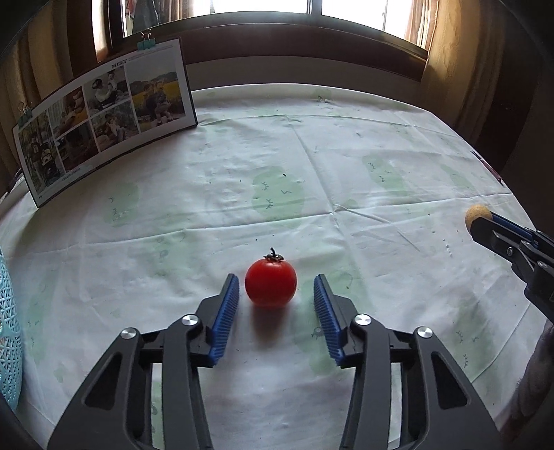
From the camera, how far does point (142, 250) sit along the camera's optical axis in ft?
0.452

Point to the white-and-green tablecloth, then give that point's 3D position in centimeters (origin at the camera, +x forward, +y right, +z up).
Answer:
(311,172), at (19.6, 3.5, 5.1)

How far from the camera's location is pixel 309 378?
0.092 m

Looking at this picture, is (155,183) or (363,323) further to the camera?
(155,183)

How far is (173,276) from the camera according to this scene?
0.416 ft

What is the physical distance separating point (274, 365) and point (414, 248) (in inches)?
5.29

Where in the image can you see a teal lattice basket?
(8,328)

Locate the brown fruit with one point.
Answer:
[477,215]

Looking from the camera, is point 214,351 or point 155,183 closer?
point 214,351

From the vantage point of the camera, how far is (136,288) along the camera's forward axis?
119 mm

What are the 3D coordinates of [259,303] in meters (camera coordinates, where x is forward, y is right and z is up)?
(0.111, -0.008, -0.042)

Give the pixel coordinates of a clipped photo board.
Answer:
(103, 127)

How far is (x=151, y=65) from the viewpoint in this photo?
7.18 inches

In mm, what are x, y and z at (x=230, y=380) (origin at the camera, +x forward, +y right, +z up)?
(90, -23, -82)

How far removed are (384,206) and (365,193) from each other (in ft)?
0.073

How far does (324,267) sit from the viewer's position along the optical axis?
13.5 centimetres

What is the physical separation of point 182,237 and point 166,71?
0.233 m

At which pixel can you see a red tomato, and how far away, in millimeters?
(271, 283), 108 millimeters

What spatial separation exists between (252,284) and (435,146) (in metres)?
0.371

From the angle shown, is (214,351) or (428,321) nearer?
(214,351)

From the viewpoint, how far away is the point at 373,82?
56.6cm

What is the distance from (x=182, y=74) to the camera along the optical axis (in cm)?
21.2
